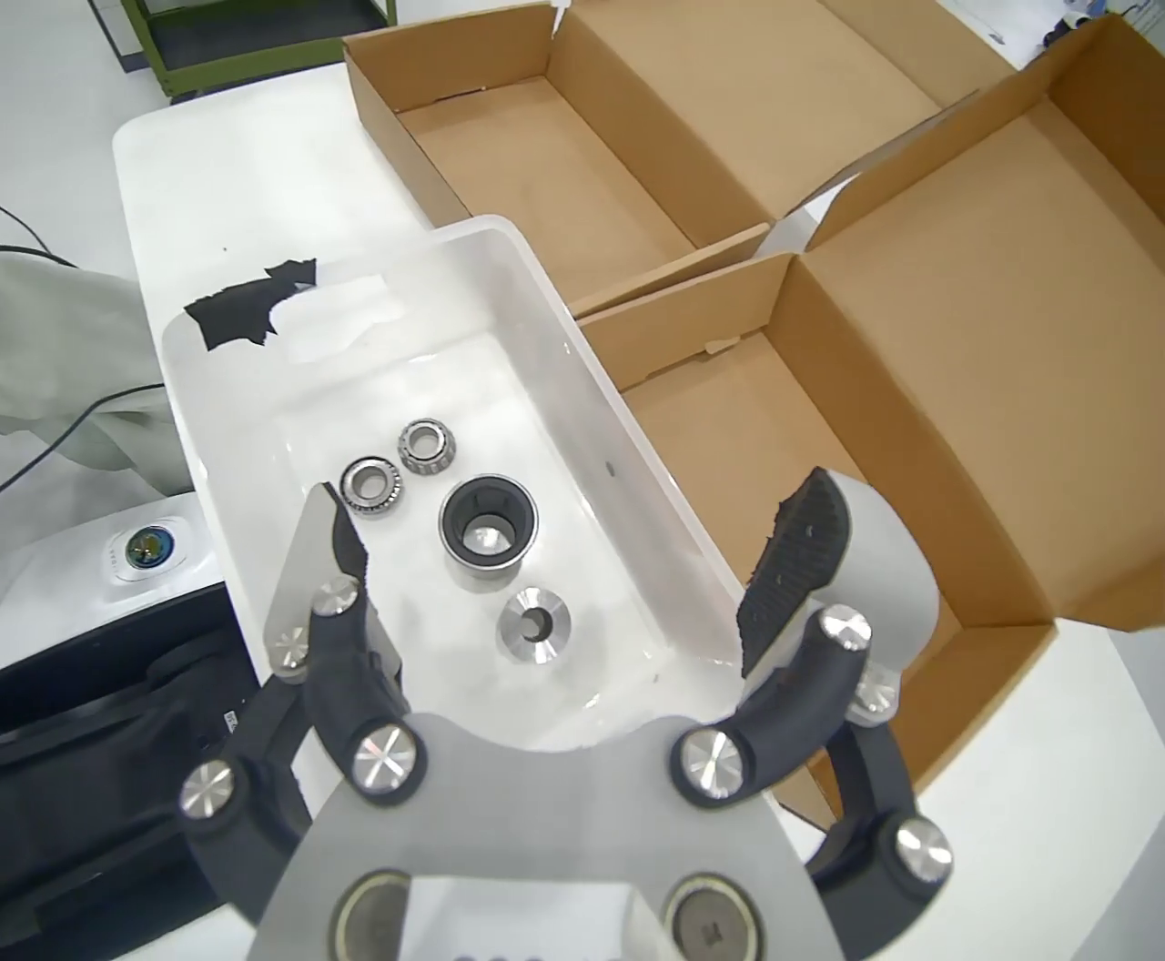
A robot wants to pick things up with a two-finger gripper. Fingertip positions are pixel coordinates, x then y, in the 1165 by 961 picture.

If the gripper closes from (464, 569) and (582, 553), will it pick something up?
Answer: No

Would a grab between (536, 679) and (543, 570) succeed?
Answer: Yes

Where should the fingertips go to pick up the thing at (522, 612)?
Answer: [[496, 660], [569, 586]]

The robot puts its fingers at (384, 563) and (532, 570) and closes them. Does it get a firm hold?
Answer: No

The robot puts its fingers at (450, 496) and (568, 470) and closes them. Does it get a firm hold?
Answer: No

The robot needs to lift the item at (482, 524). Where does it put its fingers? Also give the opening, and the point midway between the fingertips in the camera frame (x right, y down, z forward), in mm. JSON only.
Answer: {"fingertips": [[428, 546], [550, 509]], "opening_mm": 75, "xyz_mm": [-49, 40, 263]}

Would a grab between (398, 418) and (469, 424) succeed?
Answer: No

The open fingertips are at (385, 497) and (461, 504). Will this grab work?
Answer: No

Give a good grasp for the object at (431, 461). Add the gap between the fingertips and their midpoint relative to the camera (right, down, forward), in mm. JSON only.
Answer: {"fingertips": [[392, 443], [465, 446]], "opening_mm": 49, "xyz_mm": [-99, -11, 299]}

